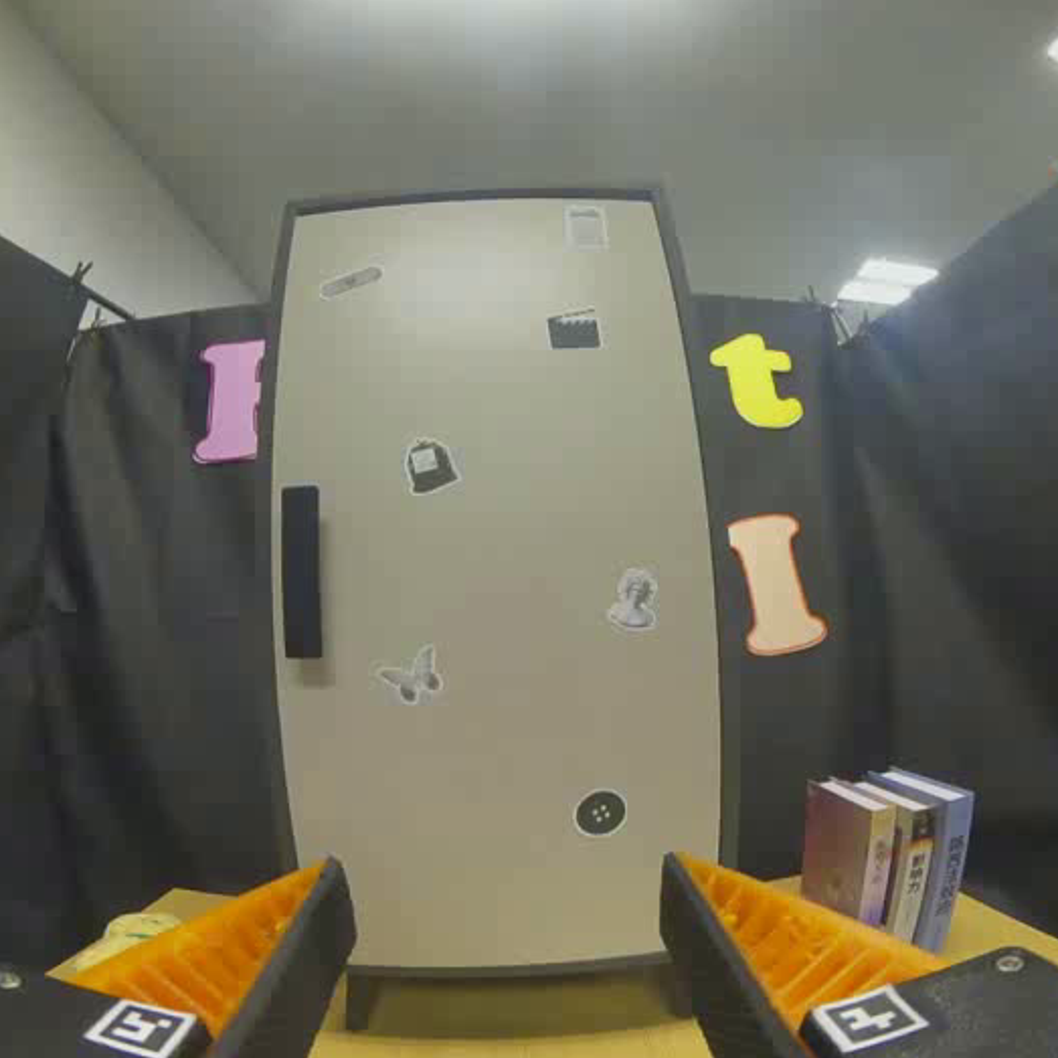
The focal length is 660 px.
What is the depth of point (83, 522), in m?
1.11
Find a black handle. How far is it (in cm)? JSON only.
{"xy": [300, 571], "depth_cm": 47.7}
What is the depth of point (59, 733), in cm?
100.4
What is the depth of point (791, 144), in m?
1.87
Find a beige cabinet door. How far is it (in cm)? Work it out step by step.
Location: (498, 642)
Edge pixels: (276, 592), (712, 572)
Size in the image = sqrt((712 - 276)**2 + (592 - 572)**2) = 436 px
Physical size ~ 33.0 cm
Depth = focal length * physical size / size in the image = 660 * 33.0 / 436 = 50.0 cm
